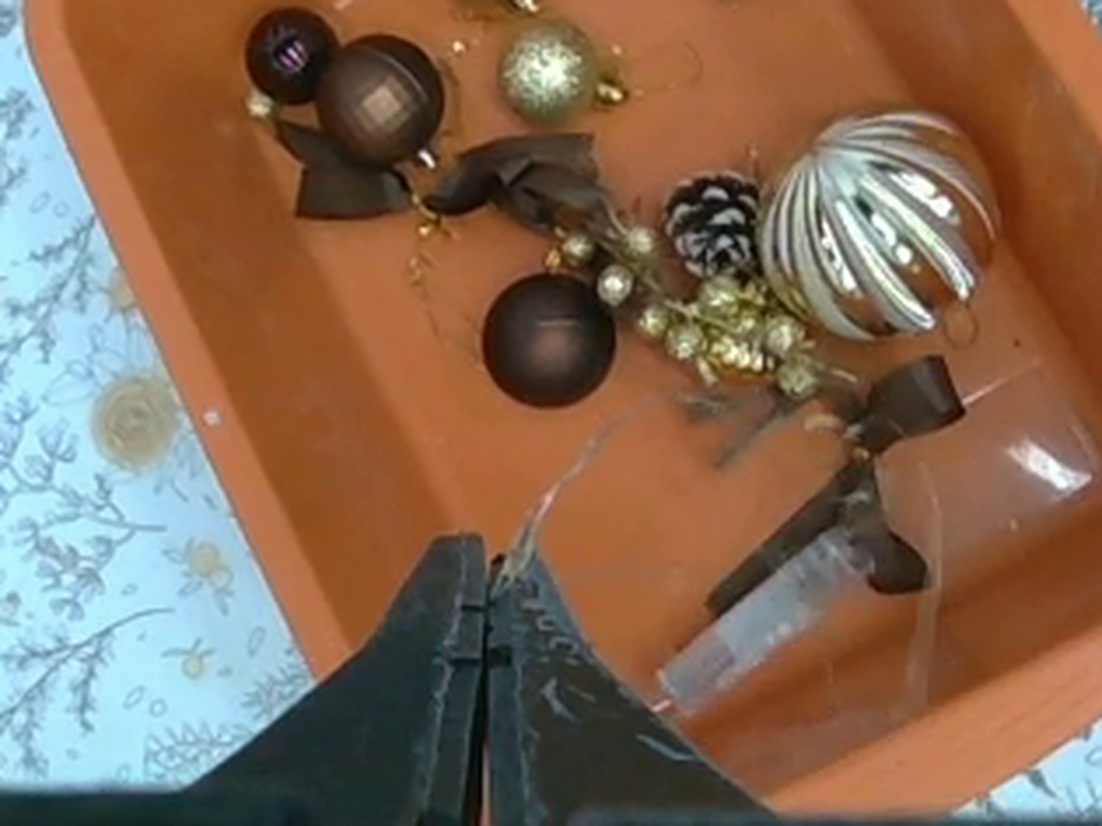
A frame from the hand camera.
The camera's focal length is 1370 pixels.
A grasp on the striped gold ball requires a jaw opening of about 7.0 cm.
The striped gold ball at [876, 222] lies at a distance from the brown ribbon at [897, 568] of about 12.1 cm.
